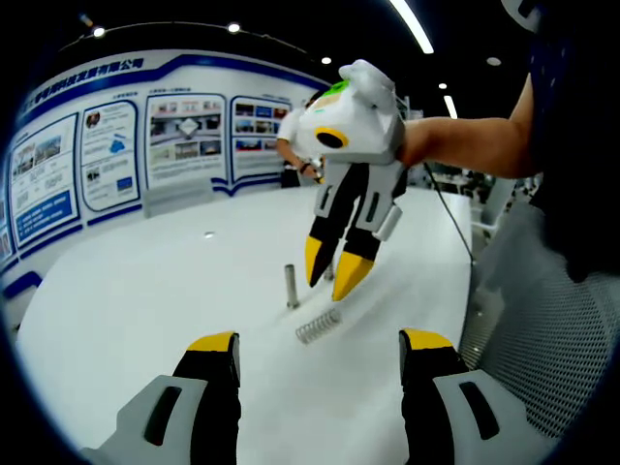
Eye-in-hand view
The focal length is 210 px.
- What's the distance from my viewpoint to the spot at [239, 258]? Answer in a sentence.
- The depth is 38.3 cm.
- How far is the spot at [248, 248] to the spot at [251, 231]? Tell me briefly.
- Somewhere around 12.4 cm.
- How far from the camera would you say the spot at [313, 368] is? Tell me briefly.
- Maybe 16.3 cm.
